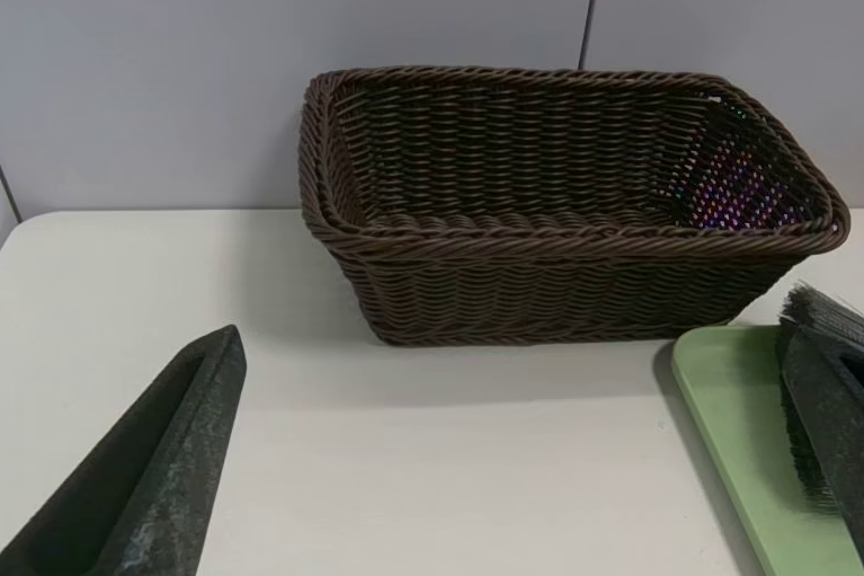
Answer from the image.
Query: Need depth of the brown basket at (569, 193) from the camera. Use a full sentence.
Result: The brown basket at (569, 193) is at a depth of 0.541 metres.
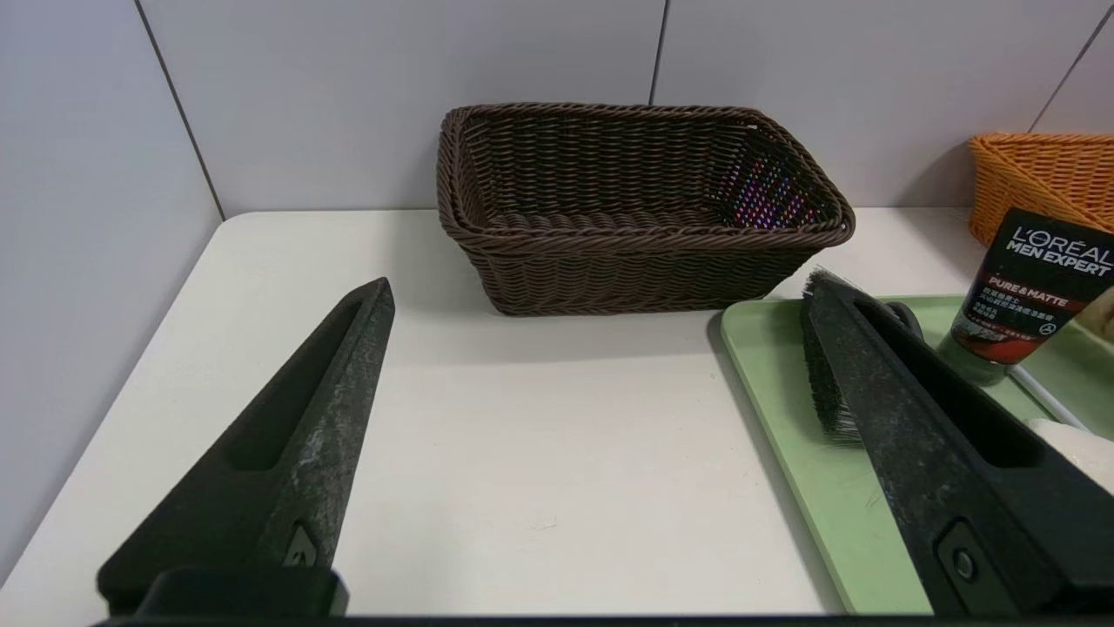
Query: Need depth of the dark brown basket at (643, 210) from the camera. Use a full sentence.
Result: The dark brown basket at (643, 210) is at a depth of 0.555 metres.
